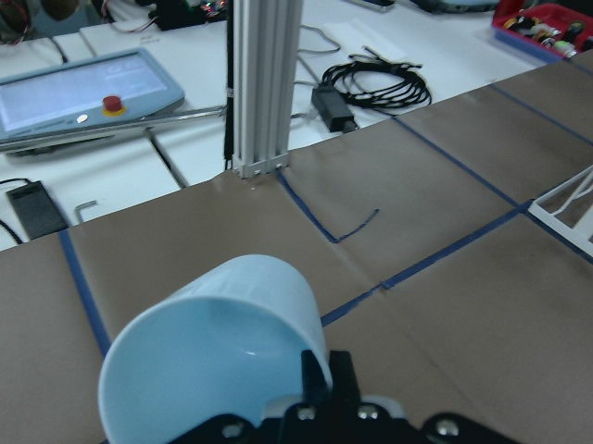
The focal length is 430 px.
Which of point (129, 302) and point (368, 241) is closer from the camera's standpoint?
point (129, 302)

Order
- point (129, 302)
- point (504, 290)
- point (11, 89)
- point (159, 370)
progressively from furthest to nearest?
point (11, 89) > point (504, 290) > point (129, 302) > point (159, 370)

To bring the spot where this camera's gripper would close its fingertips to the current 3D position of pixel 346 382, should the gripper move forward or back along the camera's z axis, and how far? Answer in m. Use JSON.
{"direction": "back", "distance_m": 0.026}

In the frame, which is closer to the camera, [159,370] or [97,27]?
[159,370]

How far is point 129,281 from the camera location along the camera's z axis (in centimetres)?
42.0

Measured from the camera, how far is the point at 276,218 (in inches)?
19.58

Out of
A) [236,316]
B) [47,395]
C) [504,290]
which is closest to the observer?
[236,316]

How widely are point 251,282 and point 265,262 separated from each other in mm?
35

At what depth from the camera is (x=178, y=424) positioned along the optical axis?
6.70 inches

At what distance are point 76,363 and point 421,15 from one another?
121.1 cm

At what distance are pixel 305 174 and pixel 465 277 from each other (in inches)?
9.07

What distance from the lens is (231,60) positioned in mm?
450

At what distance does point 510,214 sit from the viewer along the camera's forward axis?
542 millimetres

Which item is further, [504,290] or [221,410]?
[504,290]

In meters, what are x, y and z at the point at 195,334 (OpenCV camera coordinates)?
(-0.048, 0.051, 0.198)

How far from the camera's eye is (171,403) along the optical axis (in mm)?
174

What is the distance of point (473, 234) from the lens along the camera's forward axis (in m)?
0.509

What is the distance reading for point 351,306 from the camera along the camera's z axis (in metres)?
0.423

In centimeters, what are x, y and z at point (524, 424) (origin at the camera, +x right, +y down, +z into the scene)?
(18.8, 16.7, 35.5)

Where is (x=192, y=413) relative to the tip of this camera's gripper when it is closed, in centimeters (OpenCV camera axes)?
(-5.6, 2.1, 1.6)

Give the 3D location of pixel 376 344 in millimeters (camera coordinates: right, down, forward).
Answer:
(72, 111, 395)

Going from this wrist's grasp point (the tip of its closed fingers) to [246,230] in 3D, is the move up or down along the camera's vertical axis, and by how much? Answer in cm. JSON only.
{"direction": "up", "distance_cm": 5.0}

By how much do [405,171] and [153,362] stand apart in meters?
0.473

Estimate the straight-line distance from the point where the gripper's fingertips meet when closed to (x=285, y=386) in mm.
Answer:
38

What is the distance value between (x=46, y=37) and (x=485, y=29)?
3.565 feet

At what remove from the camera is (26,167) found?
634 millimetres

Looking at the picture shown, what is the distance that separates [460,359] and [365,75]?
0.684 m
